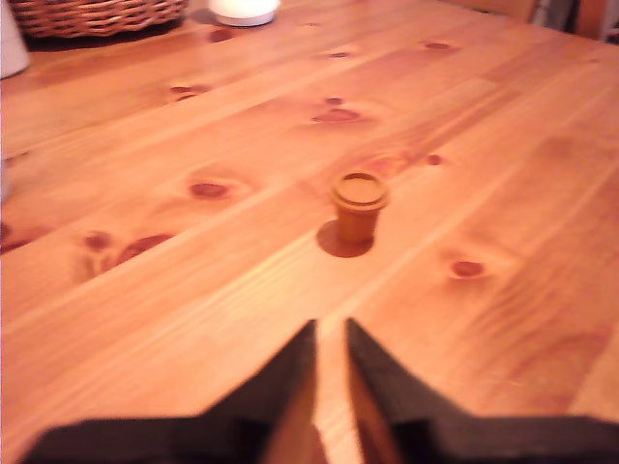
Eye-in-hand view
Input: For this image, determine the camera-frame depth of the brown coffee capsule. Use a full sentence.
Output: The photo places the brown coffee capsule at a depth of 21.0 cm.
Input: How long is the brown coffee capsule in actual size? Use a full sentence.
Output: The real-world length of the brown coffee capsule comes to approximately 3.5 cm.
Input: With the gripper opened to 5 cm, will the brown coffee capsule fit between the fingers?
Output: Yes
